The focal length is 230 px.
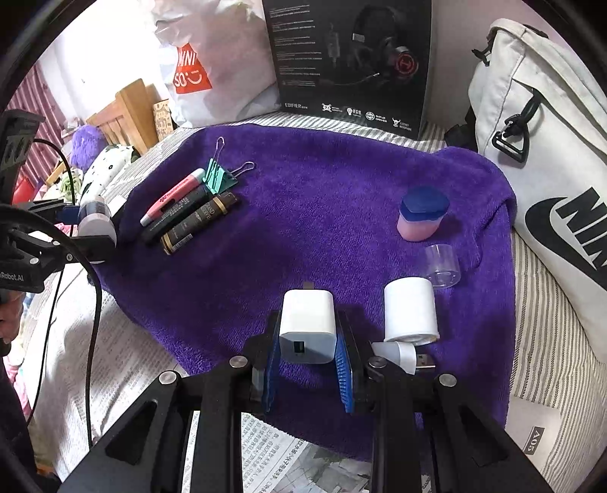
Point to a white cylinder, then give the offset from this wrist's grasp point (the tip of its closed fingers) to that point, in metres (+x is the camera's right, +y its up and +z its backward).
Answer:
(410, 309), offset (0.049, 0.011, 0.025)

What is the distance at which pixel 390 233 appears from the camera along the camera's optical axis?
162 millimetres

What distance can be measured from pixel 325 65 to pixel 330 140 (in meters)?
0.137

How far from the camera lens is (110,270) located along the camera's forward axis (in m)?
0.141

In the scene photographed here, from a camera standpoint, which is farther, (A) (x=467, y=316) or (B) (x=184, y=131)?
(B) (x=184, y=131)

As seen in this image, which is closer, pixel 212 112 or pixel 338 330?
pixel 338 330

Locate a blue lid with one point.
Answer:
(421,218)

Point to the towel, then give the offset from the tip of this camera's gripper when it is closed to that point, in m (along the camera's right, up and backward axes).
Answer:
[323,197], offset (0.011, 0.086, -0.060)

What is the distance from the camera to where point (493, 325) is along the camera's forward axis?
0.095m

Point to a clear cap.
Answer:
(443, 265)

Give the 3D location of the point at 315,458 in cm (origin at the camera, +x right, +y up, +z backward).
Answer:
(0.4, -11.0, -9.3)

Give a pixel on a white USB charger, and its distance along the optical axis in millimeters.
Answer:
[307,325], 100 millimeters

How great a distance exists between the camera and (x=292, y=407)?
0.101 m

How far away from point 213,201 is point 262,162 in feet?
0.234

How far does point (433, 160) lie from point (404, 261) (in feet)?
0.305

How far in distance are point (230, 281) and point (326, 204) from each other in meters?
0.095

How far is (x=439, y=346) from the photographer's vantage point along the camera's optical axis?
11.3cm

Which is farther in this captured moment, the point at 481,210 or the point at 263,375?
the point at 481,210

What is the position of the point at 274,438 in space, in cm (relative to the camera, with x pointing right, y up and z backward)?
(-1.9, -10.2, -10.1)

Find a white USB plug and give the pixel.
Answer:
(404,354)

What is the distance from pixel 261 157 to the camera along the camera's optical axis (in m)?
0.226

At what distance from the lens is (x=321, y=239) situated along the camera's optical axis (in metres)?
0.166

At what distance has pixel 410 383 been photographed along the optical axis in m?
0.068
